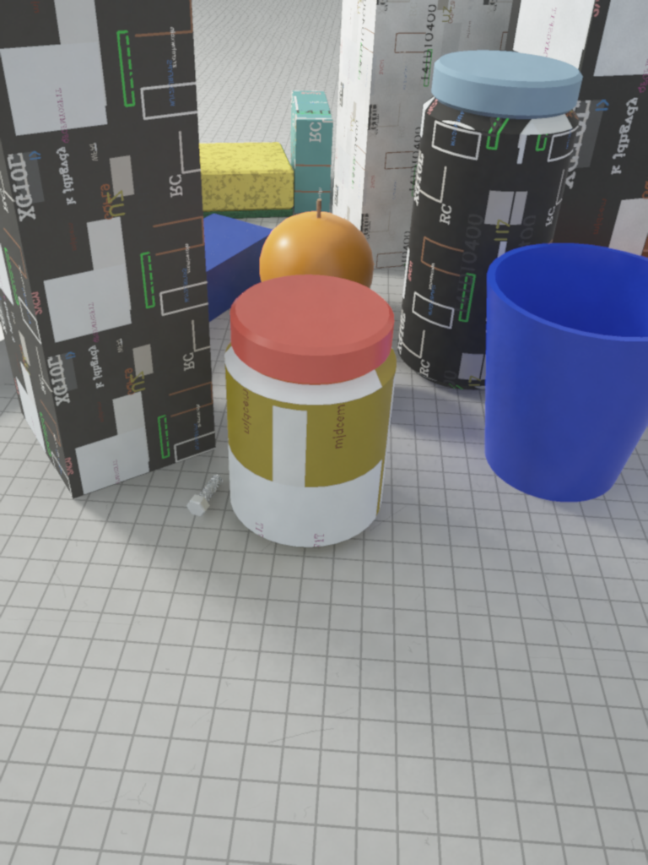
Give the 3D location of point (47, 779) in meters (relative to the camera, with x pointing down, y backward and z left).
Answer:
(0.104, -0.235, 0.083)

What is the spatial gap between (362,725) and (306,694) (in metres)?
0.02

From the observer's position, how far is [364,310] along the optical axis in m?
0.28

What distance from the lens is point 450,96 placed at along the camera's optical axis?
0.34 metres

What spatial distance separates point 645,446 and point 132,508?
245 millimetres

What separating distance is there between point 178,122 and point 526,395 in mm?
168

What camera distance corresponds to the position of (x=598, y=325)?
14.30 inches

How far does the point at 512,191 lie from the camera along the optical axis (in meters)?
0.35

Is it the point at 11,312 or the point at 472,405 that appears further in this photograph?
the point at 472,405

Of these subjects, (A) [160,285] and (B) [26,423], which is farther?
(B) [26,423]

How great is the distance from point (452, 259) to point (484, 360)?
57mm

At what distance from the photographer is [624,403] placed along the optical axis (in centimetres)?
30.5

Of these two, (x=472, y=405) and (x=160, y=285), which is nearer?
(x=160, y=285)

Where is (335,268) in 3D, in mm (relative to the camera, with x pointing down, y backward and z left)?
(-90, -427, -6)

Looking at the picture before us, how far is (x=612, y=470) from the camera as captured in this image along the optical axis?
1.111 feet

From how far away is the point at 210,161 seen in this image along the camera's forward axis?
0.59 metres

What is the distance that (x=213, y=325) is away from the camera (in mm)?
461
